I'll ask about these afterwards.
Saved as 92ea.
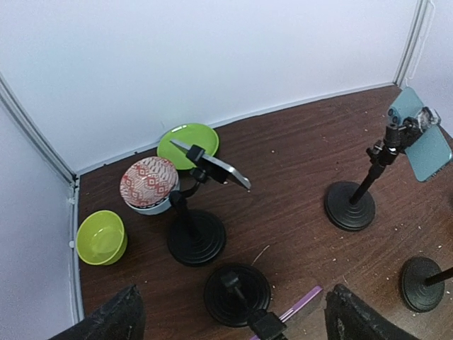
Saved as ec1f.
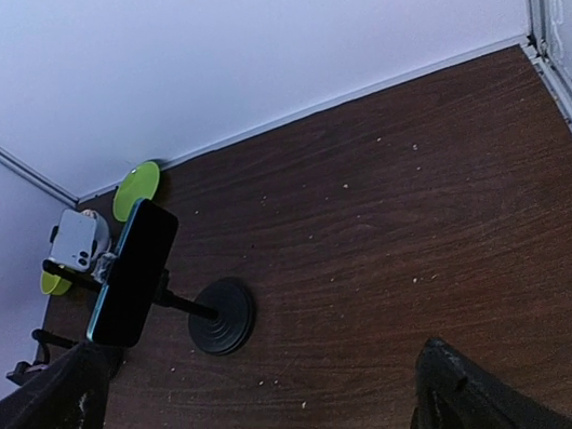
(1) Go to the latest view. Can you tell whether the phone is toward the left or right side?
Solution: left
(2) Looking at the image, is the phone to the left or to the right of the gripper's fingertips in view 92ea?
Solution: right
